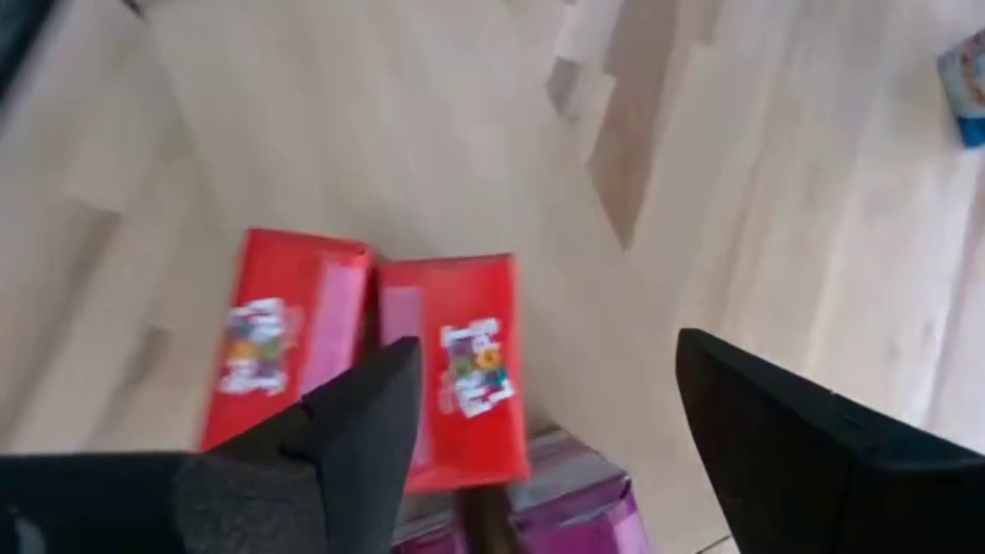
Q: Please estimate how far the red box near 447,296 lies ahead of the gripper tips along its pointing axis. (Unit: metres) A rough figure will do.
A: 0.06
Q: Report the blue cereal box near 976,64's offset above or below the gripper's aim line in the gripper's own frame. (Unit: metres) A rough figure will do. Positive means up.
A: 0.06
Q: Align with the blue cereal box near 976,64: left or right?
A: right
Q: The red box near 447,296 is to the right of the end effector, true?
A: No
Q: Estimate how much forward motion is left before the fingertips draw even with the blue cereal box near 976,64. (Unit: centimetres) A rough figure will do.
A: 29
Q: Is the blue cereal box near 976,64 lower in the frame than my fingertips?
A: No
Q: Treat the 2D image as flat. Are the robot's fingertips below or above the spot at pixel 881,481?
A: Above
